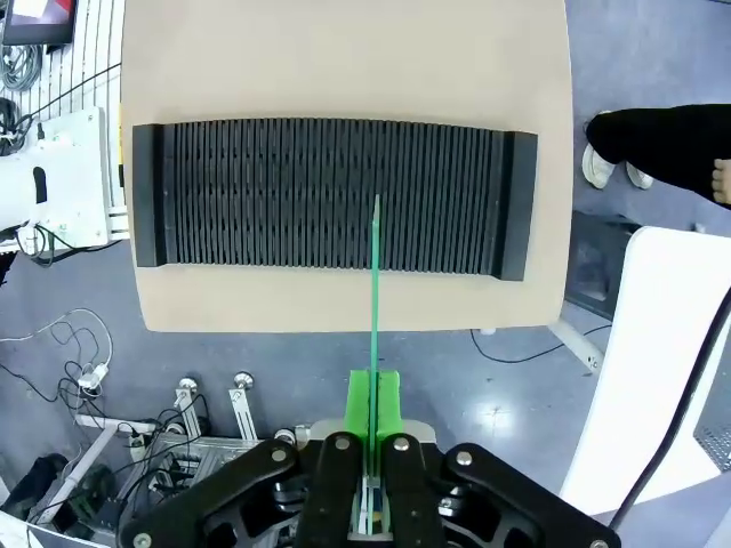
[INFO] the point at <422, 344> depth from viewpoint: 1.554 meters.
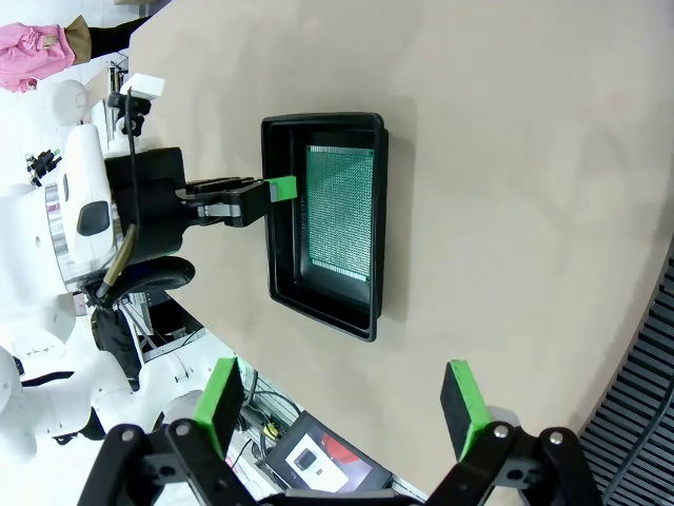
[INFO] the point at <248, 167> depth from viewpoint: 0.433 meters.
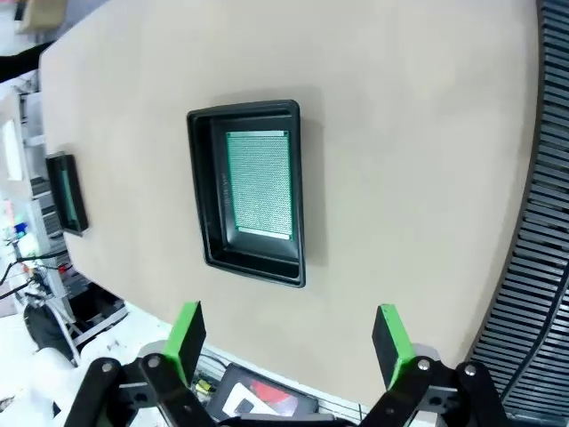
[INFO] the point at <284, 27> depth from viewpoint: 0.274 meters.
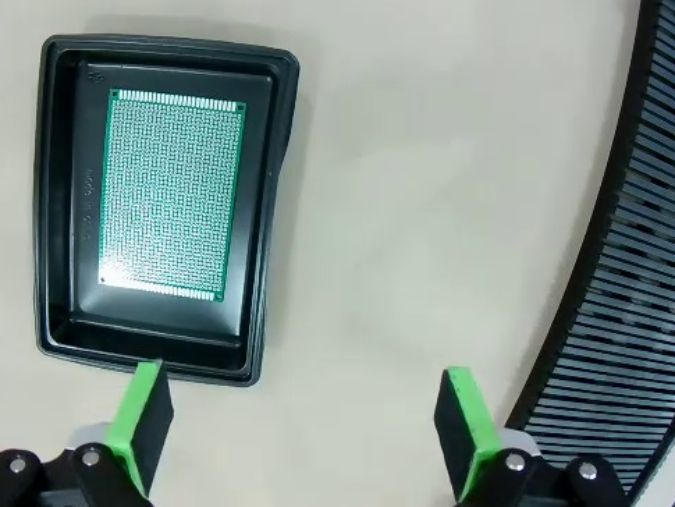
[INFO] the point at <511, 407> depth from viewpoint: 0.341 meters.
